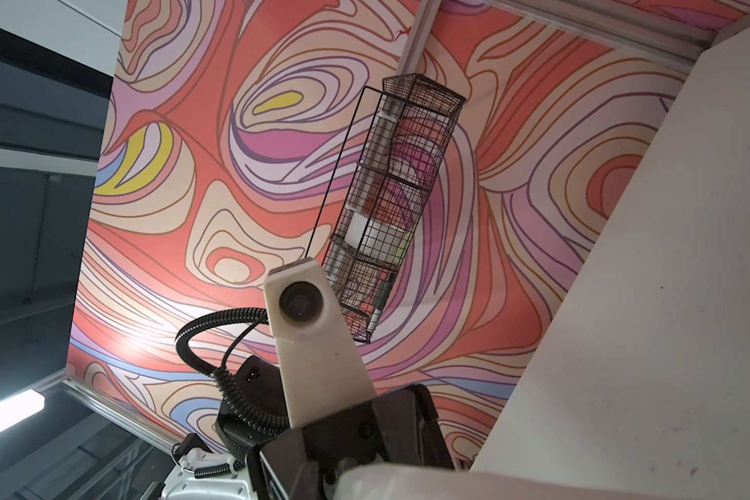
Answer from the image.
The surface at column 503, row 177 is 14.9 cm above the table.
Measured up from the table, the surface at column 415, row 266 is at 22.6 cm.
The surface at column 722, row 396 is 0.0 cm above the table.
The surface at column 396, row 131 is 34.8 cm above the table.
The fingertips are 27.1 cm off the table.
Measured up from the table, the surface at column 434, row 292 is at 17.4 cm.
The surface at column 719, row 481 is 0.0 cm above the table.
